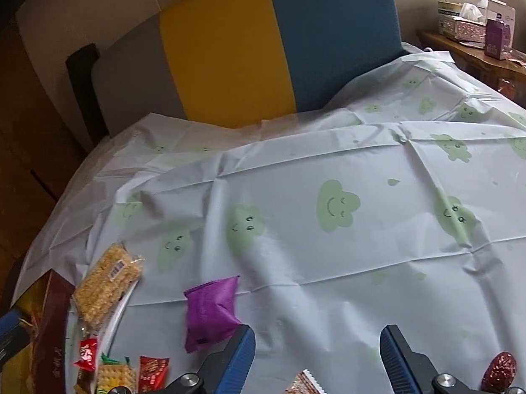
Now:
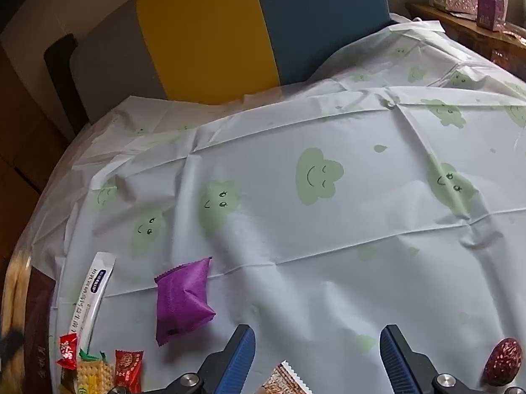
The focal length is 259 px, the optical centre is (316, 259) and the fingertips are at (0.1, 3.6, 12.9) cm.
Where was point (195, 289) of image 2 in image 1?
[226, 303]
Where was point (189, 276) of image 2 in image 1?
[220, 291]
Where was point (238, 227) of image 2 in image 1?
[264, 250]
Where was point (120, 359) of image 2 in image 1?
[145, 364]
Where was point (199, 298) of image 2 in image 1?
[229, 311]
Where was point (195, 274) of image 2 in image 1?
[225, 290]
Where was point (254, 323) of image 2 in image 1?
[278, 335]
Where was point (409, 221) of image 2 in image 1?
[418, 249]
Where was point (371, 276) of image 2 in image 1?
[383, 296]
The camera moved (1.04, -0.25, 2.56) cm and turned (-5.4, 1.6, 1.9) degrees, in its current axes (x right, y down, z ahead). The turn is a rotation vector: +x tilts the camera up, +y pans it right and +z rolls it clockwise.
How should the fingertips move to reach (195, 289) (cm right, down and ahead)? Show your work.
In image 1: (226, 303)
Lens distortion: too large to triangulate
Estimated depth ≈ 17.5 cm
Right of the camera ≈ -8.9 cm
Down from the camera ≈ 2.2 cm
Offset = (right, down, depth) - fingertips = (-8.9, 2.2, 17.5) - (0.1, 3.6, 12.9) = (-9.0, -1.4, 4.6) cm
Would closing now pinch that exact spot? no
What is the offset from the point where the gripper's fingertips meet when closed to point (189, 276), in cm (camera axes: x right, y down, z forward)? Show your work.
In image 1: (220, 291)
Lens distortion: too large to triangulate
Estimated depth ≈ 17.9 cm
Right of the camera ≈ -9.6 cm
Down from the camera ≈ 1.3 cm
Offset = (right, down, depth) - fingertips = (-9.6, 1.3, 17.9) - (0.1, 3.6, 12.9) = (-9.7, -2.3, 5.0) cm
Would closing now pinch that exact spot? no
